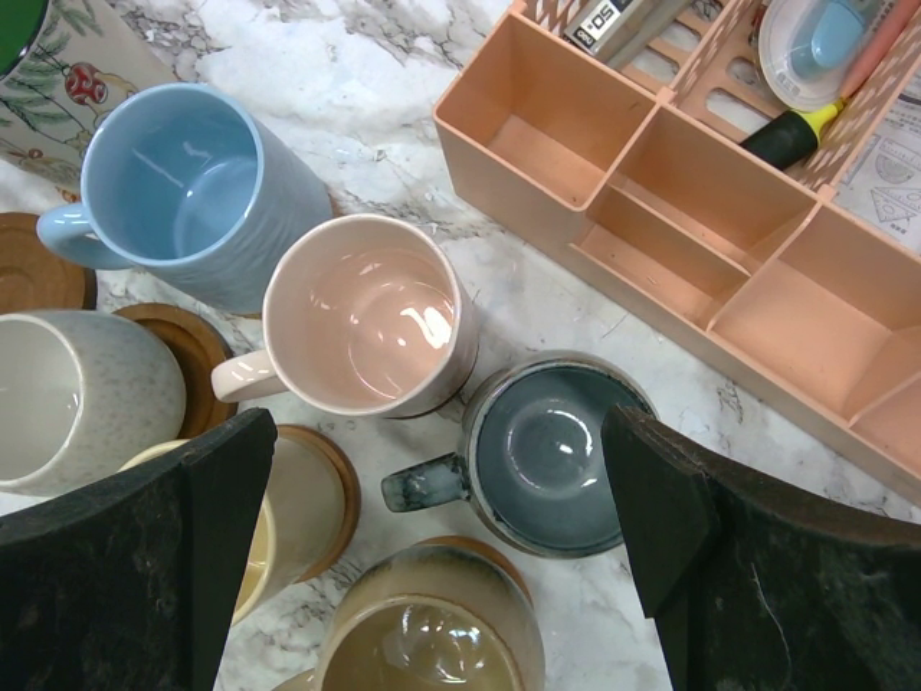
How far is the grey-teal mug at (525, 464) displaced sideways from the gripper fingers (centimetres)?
3.5 to the right

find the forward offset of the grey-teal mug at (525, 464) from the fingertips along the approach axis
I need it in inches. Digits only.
1.5

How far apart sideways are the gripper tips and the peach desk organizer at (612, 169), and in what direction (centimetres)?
7.4 to the right

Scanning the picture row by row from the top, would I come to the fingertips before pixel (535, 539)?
yes

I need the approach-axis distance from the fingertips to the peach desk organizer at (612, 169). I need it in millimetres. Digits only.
135

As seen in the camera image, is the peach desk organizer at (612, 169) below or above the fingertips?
above

